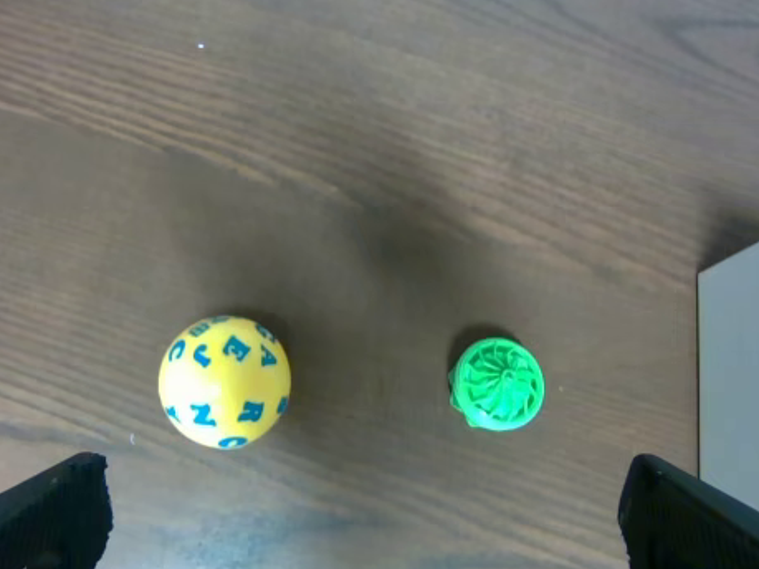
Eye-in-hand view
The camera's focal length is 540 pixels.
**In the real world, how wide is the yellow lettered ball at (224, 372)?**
It measures about 6.2 centimeters.

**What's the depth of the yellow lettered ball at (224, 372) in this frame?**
Around 24.8 centimeters.

